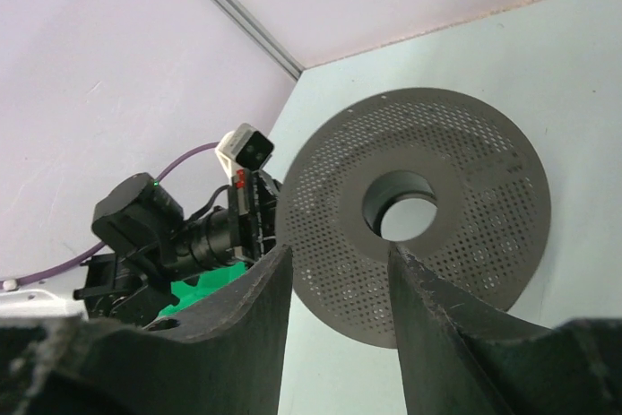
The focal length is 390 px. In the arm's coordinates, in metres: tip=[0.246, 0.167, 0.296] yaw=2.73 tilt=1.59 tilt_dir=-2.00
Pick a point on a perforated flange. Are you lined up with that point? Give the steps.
Perforated flange: pixel (418, 133)
Spot straight below the gripper: (556, 400)
Gap right in the picture ≈ 0.009 m (as if seen from straight overhead; perspective puts the point's pixel left of the landing spot)
Gap up in the picture ≈ 0.148 m
Picture right, in the arm's axes = (cos(yaw), sin(yaw)) = (cos(2.73), sin(2.73)) = (-0.916, 0.400)
Picture up, in the arm's axes = (-sin(yaw), cos(yaw)) = (-0.400, -0.916)
Move = gap right × picture right + gap up × picture up = 0.009 × (-0.916, 0.400) + 0.148 × (-0.400, -0.916) = (-0.067, -0.132) m
New position = tip + move = (0.246, 0.167) + (-0.067, -0.132) = (0.179, 0.035) m
Distance to move = √((-0.067)² + (-0.132)²) = 0.148 m
Lined up (within 0.02 m)? 0.148 ≥ 0.02, so no
